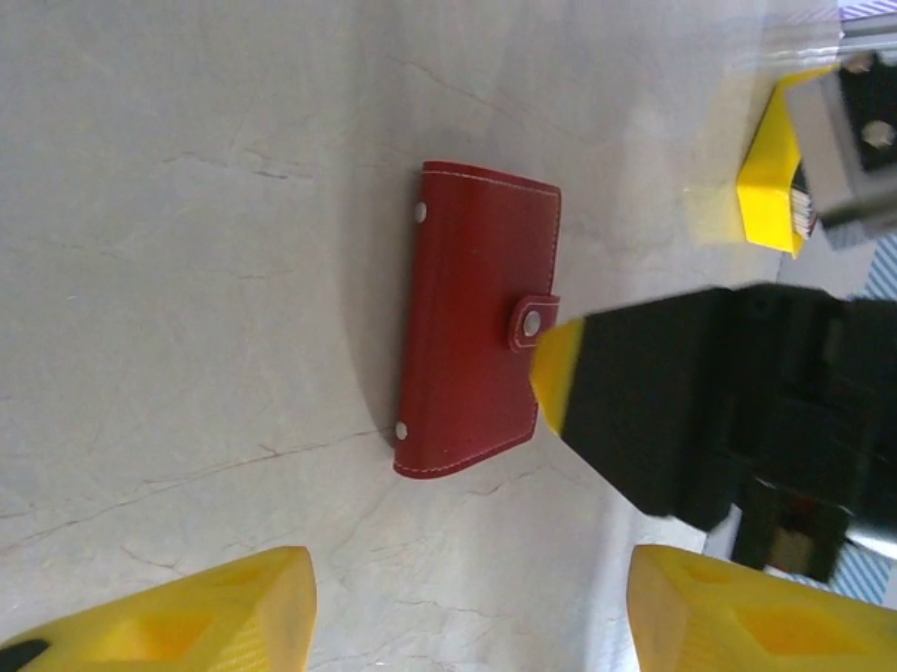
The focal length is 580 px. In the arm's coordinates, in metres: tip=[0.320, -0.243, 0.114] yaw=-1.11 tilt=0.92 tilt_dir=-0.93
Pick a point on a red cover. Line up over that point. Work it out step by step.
Red cover: at (489, 230)
Where the gripper would land: (177, 430)
Offset right in the image ≈ 0.100 m
Offset up in the image ≈ 0.043 m
Image right, in the arm's axes = (cos(yaw), sin(yaw)) = (cos(-1.11), sin(-1.11)) = (0.445, -0.896)
Image up, in the arm's axes = (-sin(yaw), cos(yaw)) = (0.896, 0.445)
Move = offset right · image right + offset up · image up = 0.100 · (0.445, -0.896) + 0.043 · (0.896, 0.445) = (0.083, -0.070) m
Goal = tip + move = (0.320, -0.243) + (0.083, -0.070) = (0.403, -0.313) m
Length of the move = √(0.083² + (-0.070)²) = 0.109 m
Lined up before moving (within 0.02 m)? 0.109 ≥ 0.02, so no
